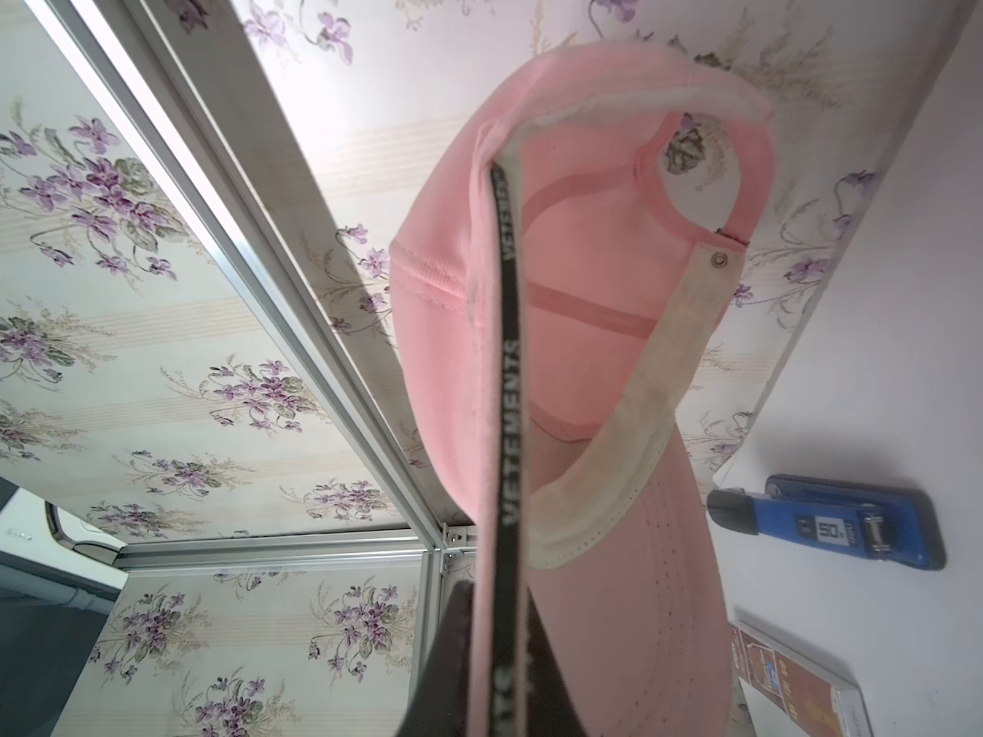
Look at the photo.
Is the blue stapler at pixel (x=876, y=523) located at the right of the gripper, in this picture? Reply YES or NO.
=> YES
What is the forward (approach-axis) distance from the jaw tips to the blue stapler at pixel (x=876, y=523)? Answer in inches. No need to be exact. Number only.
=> 4
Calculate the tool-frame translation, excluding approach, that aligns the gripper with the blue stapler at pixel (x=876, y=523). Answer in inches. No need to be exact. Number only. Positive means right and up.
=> 8, -3
